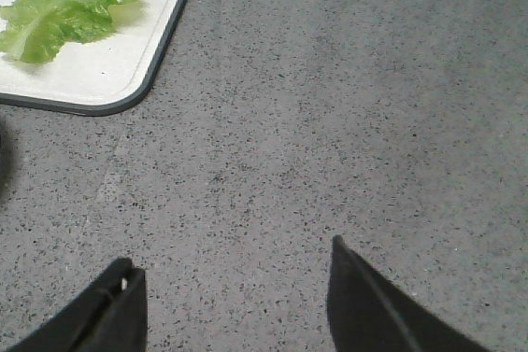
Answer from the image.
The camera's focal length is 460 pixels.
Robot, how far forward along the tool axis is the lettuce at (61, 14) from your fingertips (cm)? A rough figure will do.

36 centimeters

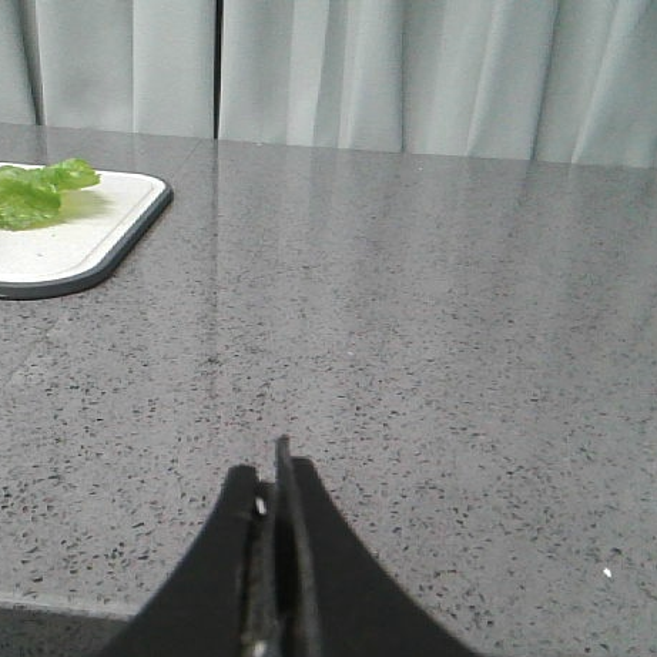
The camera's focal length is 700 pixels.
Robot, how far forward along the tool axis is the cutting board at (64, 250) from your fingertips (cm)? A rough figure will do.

31 centimeters

